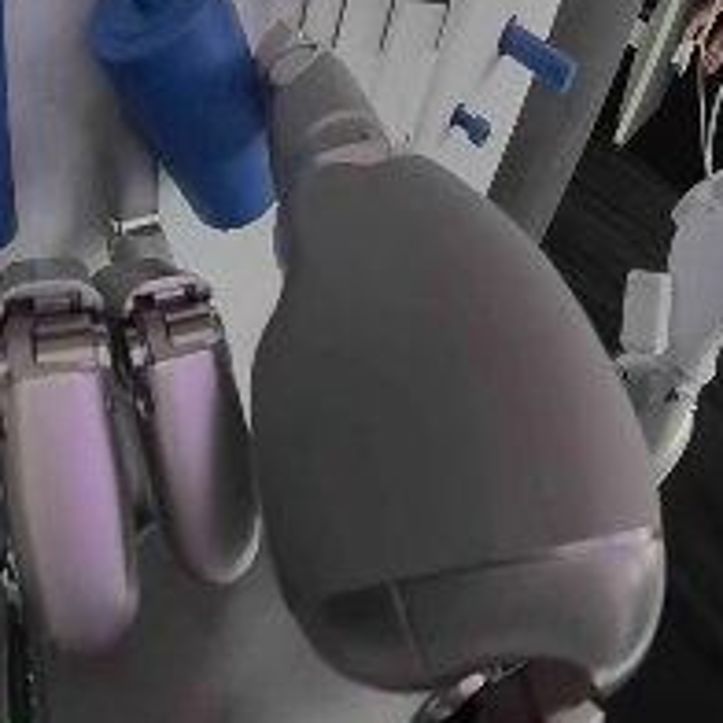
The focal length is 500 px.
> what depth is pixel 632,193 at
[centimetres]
The depth is 204.5 centimetres.
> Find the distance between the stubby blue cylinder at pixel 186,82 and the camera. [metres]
The stubby blue cylinder at pixel 186,82 sits about 0.097 metres away.
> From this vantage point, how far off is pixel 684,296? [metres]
Maybe 0.310 metres.
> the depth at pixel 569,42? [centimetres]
38.7 centimetres, roughly.
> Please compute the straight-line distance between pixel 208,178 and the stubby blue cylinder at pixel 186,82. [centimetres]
Roughly 2.7 centimetres.
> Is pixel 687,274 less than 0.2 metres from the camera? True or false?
false
